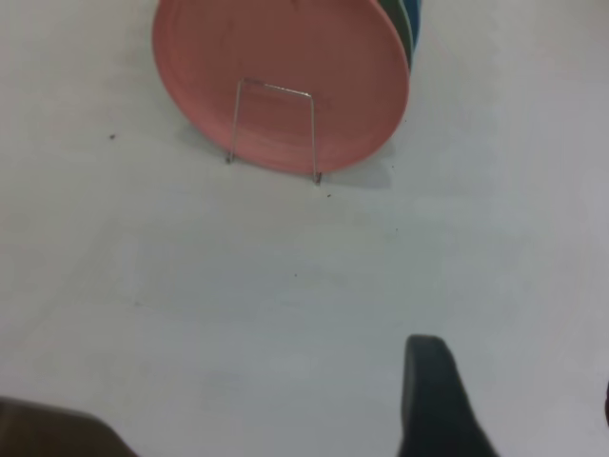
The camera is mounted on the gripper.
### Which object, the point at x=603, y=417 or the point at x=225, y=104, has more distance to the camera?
point at x=225, y=104

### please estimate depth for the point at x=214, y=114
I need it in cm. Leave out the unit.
51.4

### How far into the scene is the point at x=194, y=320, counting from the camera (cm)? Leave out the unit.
44.9

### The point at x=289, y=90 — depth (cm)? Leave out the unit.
47.9

